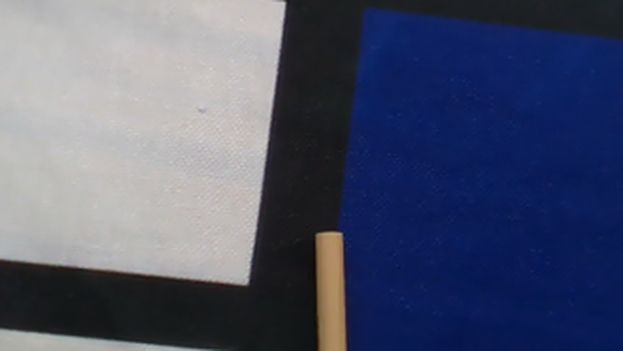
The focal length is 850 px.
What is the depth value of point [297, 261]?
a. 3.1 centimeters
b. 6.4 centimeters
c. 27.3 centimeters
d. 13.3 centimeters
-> c.
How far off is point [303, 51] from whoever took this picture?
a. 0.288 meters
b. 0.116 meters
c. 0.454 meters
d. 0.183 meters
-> a.
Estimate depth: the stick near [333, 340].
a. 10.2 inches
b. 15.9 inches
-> a.
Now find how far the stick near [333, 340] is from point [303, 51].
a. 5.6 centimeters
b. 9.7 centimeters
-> b.
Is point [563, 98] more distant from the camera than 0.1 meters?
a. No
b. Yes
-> b.
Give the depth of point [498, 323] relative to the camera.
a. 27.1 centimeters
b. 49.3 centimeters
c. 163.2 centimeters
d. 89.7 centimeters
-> a.
